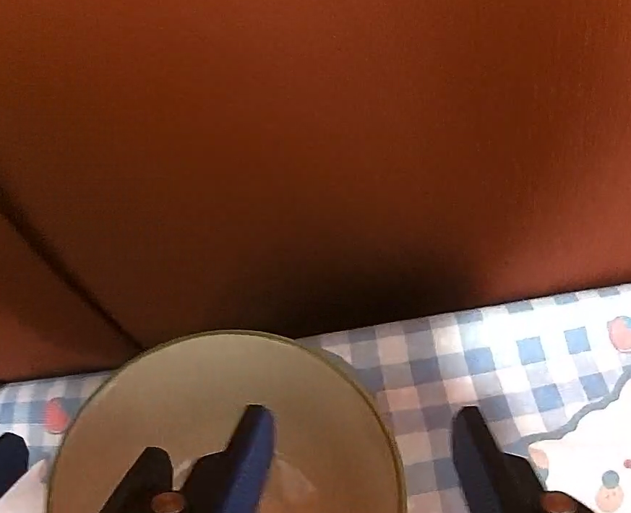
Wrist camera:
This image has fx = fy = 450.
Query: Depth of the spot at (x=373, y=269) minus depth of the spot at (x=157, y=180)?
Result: ~5.2 centimetres
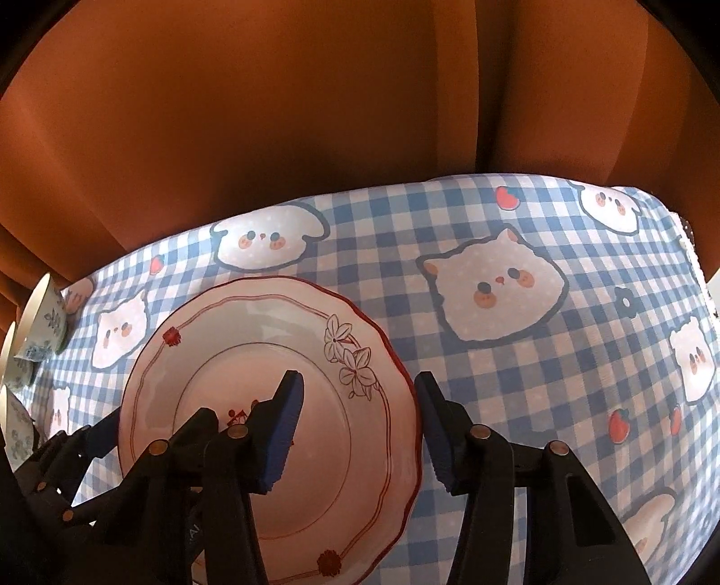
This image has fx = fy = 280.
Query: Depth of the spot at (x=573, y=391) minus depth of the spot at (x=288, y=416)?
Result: ~3.3 centimetres
